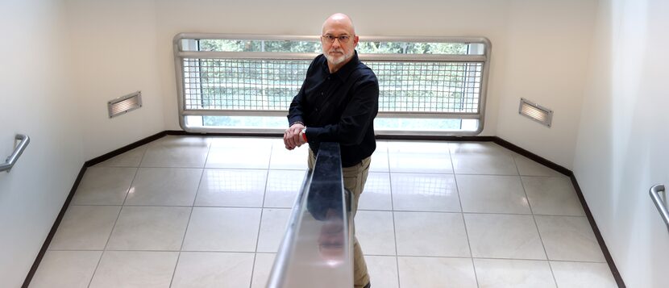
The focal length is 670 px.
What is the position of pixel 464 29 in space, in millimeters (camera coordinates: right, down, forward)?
(882, -776, 4555)

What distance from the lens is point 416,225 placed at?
12.6 ft

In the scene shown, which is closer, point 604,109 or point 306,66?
point 604,109

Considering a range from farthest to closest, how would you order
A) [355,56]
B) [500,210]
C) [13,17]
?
[500,210]
[13,17]
[355,56]

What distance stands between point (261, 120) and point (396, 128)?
3.28ft

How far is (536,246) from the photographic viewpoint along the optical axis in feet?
12.0

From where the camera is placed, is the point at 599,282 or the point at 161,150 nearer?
the point at 599,282

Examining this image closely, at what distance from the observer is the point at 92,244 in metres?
3.67

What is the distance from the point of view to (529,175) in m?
4.40

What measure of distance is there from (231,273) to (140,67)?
1.82 meters

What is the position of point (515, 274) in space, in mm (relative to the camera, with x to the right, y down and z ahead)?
(926, 668, 3439)

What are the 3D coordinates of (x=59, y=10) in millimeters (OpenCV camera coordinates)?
(-1631, -788, 3982)

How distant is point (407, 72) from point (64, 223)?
2.42 metres

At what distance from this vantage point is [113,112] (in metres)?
4.48

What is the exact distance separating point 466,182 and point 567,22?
1.17m

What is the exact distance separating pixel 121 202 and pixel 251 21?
4.85 ft

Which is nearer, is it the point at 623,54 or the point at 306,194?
the point at 306,194

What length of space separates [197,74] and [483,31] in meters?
2.00

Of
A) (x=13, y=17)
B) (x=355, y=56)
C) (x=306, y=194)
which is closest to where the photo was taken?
(x=306, y=194)

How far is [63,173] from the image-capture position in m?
4.00

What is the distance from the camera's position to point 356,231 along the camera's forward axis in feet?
12.3

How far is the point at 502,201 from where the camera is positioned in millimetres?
4098

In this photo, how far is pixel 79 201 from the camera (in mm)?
4066
